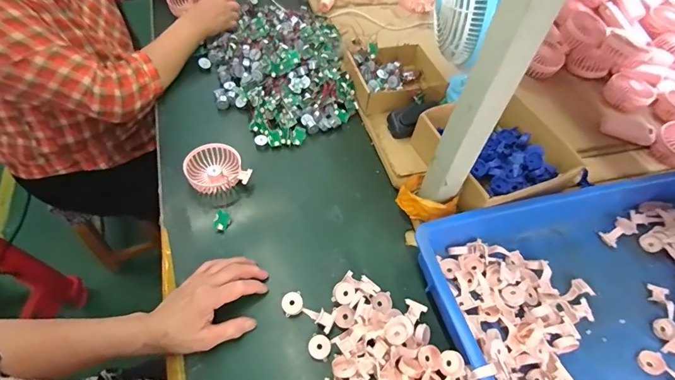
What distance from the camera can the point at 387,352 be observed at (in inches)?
19.20

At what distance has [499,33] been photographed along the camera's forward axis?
39.4 centimetres

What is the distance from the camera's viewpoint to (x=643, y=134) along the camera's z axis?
0.74 metres

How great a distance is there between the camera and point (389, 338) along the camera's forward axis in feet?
1.59

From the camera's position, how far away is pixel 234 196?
643 mm

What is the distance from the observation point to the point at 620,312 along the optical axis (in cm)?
56.5

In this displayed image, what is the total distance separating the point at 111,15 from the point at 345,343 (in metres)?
0.91

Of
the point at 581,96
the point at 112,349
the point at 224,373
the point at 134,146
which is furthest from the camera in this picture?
the point at 134,146

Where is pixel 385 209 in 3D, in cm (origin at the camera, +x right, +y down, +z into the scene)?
(7.8, 3.1, 64.2)

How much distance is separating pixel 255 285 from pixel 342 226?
0.544ft

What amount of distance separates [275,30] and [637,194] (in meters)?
0.73

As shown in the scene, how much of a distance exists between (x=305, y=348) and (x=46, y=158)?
2.287 ft

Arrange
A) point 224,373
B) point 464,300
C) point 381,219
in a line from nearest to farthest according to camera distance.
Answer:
point 224,373 < point 464,300 < point 381,219

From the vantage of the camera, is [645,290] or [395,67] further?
[395,67]

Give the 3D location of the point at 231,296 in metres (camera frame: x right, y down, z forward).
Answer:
(-0.136, 0.137, 0.507)

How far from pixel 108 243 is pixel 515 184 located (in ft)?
3.90

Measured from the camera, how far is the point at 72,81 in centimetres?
67.0

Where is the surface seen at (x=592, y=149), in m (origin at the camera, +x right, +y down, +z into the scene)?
(0.477, -0.075, 0.742)

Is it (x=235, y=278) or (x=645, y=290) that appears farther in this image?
(x=645, y=290)

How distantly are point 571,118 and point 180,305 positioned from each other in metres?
0.76

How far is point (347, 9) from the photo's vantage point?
97.0cm

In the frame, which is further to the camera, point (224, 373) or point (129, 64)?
point (129, 64)

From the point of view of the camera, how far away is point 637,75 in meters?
0.82
